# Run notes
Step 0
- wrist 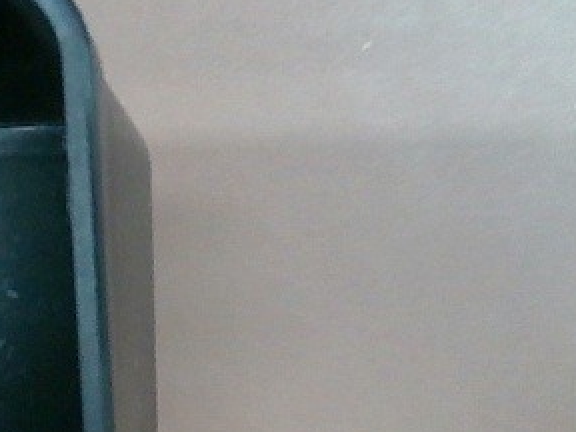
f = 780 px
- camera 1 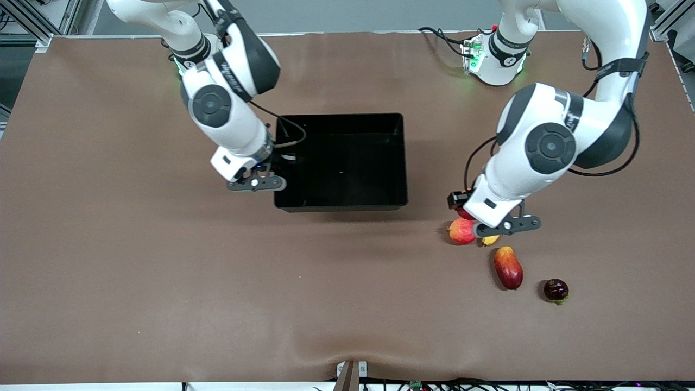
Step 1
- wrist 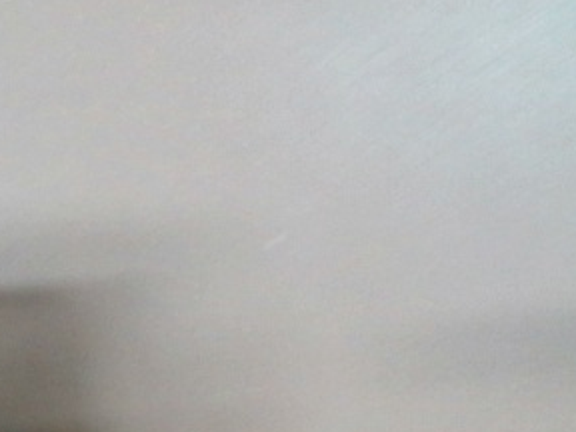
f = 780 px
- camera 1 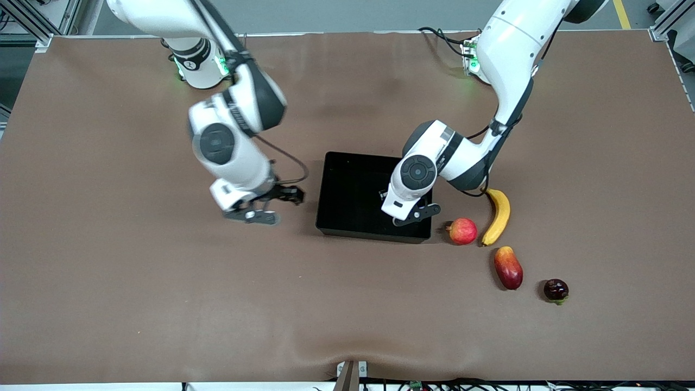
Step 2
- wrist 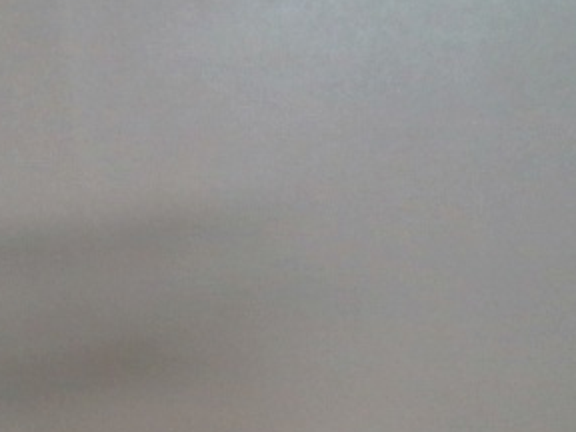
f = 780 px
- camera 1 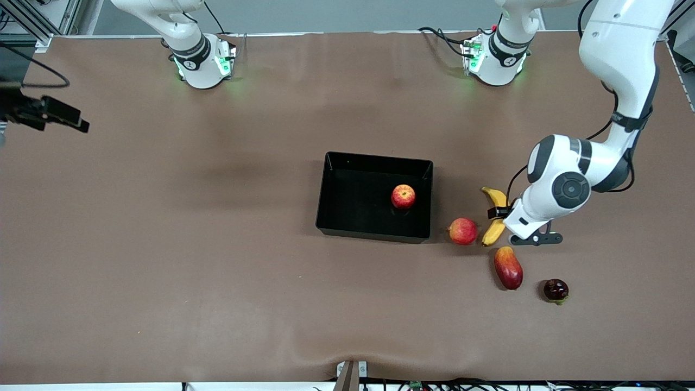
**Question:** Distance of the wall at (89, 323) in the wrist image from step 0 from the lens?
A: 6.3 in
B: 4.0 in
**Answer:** B

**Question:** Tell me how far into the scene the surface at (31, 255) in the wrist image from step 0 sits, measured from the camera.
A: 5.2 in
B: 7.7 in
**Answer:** B

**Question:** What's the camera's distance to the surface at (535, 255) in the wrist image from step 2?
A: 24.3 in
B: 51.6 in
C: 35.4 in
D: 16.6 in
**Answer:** A

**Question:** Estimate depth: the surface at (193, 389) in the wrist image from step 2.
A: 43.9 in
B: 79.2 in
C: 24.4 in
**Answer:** C

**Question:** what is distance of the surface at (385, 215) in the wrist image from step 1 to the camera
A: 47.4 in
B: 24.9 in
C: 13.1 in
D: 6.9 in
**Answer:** C

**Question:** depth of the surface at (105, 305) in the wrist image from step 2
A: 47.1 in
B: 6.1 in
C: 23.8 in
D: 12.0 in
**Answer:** C

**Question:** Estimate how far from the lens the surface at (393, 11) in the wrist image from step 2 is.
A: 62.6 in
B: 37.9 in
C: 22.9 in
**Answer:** C

